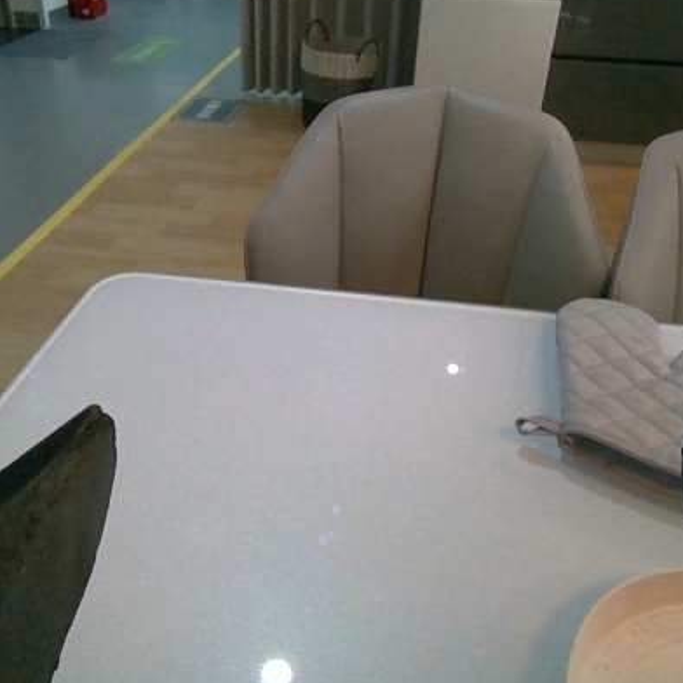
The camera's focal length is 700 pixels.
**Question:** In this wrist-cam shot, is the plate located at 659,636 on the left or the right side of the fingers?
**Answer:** right

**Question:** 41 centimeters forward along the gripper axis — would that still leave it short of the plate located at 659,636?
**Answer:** no

